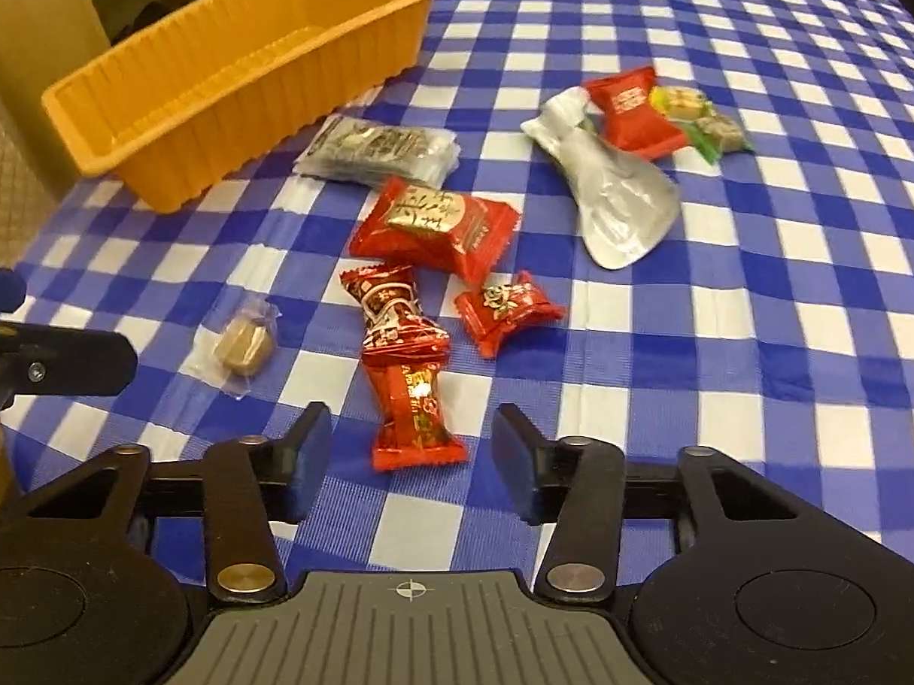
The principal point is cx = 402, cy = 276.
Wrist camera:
Give the 3D coordinates of the silver pouch relative to the camera origin, in metres, with the axis convention x right, y down, z forward.
(0.097, -0.040, 0.252)
